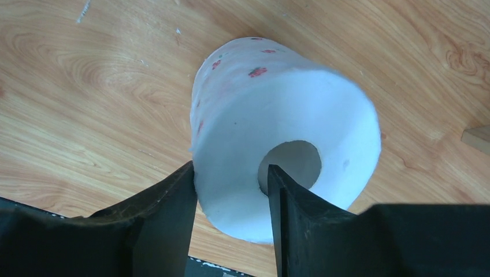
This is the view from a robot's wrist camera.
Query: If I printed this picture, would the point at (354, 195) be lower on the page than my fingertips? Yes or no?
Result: yes
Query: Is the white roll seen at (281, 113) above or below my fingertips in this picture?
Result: above
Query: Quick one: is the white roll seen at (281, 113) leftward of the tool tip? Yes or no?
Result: no
